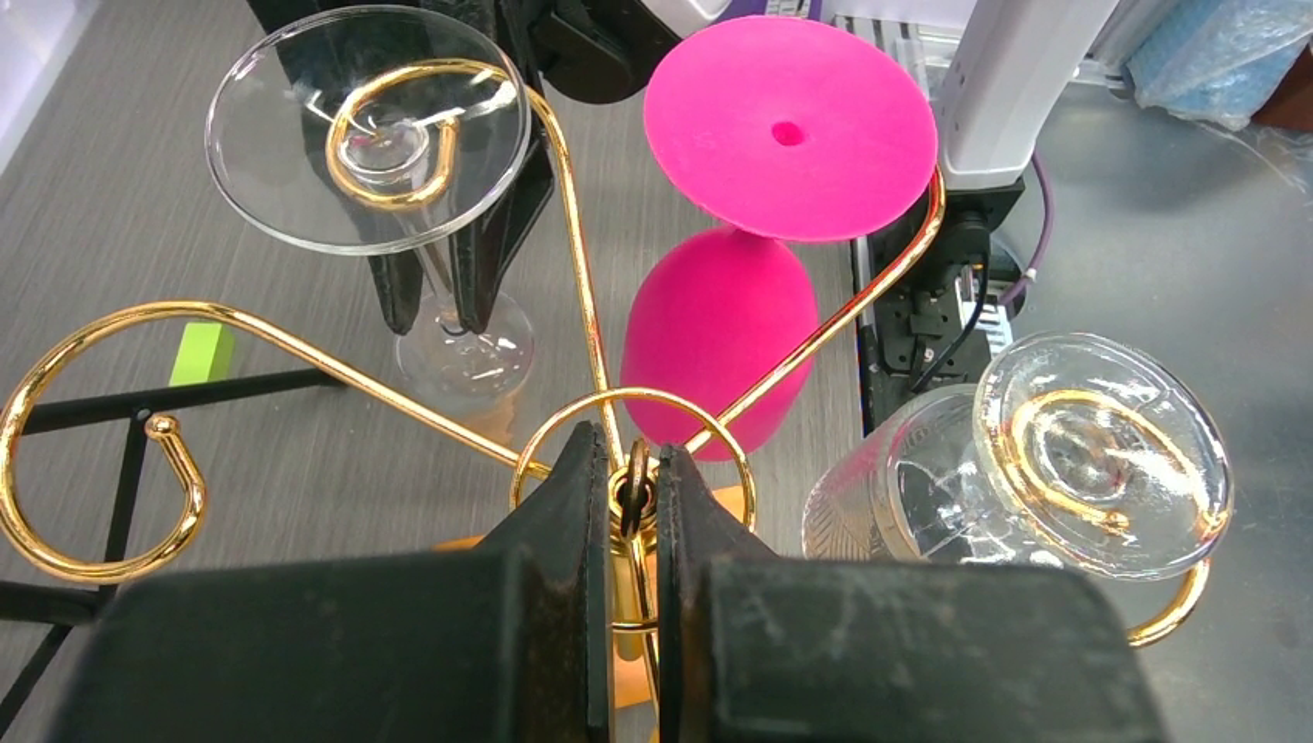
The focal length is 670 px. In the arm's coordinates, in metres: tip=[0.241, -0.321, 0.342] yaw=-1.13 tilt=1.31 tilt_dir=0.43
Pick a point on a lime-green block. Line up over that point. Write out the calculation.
Lime-green block: pixel (203, 362)
Going straight down, the gripper lands at: (617, 610)
Gap right in the image ≈ -0.293 m
Gap up in the image ≈ 0.157 m
Image right, in the arm's axes = (cos(yaw), sin(yaw)) = (cos(-1.13), sin(-1.13)) = (0.427, -0.904)
Image up, in the arm's axes = (-sin(yaw), cos(yaw)) = (0.904, 0.427)
Move = gap right · image right + gap up · image up = -0.293 · (0.427, -0.904) + 0.157 · (0.904, 0.427) = (0.017, 0.332) m
Goal = tip + move = (0.241, -0.321) + (0.017, 0.332) = (0.258, 0.011) m
Length of the move = √(0.017² + 0.332²) = 0.332 m
Lined up before moving (within 0.02 m)? 0.332 ≥ 0.02, so no
